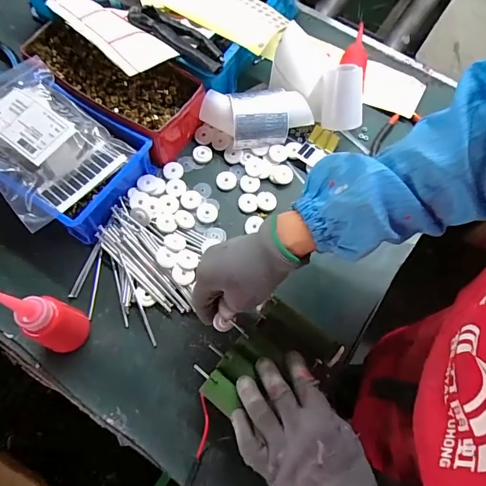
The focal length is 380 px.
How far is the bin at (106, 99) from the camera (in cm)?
53.4
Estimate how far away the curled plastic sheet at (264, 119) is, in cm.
53.5
